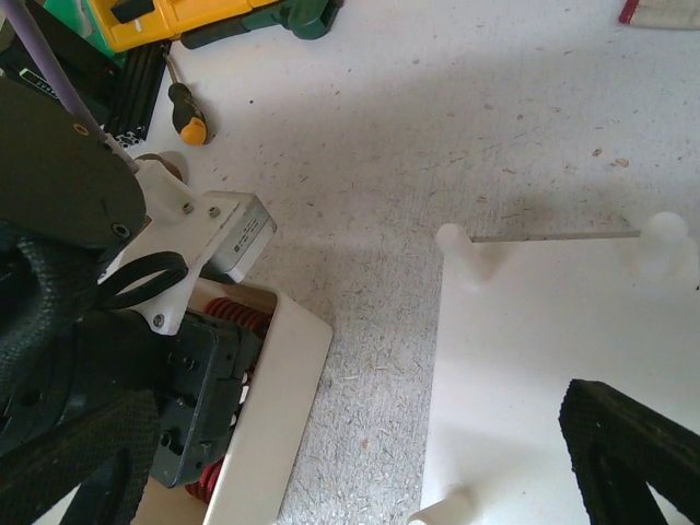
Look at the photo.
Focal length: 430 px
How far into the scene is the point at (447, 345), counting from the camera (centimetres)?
23.3 cm

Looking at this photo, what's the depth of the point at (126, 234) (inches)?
5.3 in

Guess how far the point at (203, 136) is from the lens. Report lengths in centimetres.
41.3 cm

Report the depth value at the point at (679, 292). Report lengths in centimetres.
19.3 cm

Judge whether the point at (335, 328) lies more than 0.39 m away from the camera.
No

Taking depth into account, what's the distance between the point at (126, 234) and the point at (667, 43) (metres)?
0.305 m

